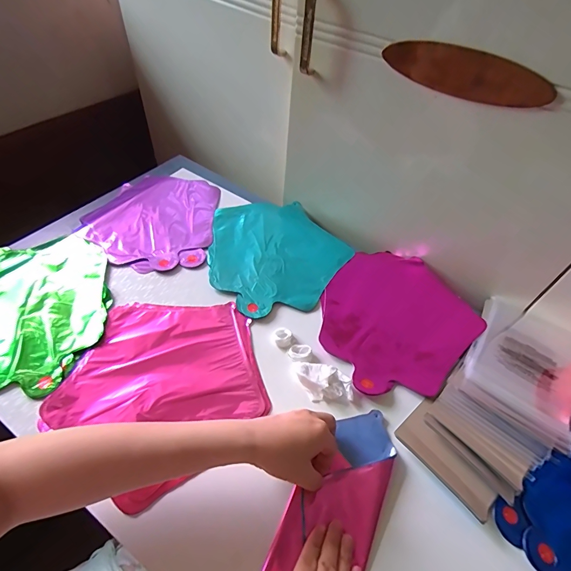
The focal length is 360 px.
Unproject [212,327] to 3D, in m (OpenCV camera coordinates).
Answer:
(-0.100, 0.059, 0.498)

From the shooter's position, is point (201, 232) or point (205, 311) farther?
point (201, 232)

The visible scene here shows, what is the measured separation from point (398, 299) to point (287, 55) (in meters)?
0.419

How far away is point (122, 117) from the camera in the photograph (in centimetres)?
100.8

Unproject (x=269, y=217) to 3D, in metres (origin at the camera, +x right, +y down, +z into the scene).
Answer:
(-0.030, -0.126, 0.671)

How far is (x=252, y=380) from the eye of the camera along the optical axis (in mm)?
452

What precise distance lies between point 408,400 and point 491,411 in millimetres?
97

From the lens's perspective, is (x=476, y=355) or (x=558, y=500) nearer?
(x=558, y=500)

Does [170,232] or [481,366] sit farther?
[170,232]

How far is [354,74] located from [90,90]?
1.033 metres

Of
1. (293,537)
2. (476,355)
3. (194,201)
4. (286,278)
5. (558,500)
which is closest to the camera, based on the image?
(293,537)

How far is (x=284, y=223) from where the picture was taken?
0.668 m

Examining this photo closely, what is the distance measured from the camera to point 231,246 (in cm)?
60.7

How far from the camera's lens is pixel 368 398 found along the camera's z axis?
0.449m

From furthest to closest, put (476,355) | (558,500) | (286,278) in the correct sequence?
(286,278) > (476,355) > (558,500)

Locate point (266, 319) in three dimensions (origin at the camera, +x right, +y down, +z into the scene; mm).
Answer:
(-27, 49, 514)

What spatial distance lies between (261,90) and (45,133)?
62.0 cm

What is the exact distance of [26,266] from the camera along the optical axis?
0.546m

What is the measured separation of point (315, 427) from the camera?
360mm

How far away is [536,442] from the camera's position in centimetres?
41.2

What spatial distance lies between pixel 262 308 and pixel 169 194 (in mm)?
313

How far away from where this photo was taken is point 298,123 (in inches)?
24.02

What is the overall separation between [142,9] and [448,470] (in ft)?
3.684
